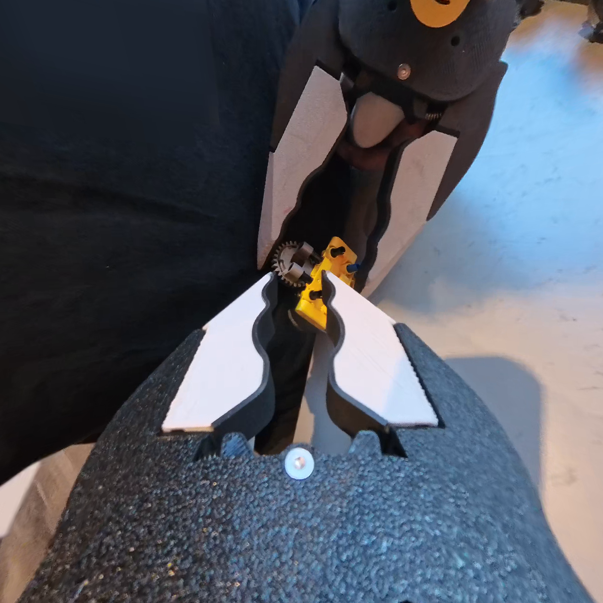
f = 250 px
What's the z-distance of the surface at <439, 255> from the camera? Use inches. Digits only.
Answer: 6.7
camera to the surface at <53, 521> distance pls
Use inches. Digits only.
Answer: 55.6
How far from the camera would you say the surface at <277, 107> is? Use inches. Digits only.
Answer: 4.8
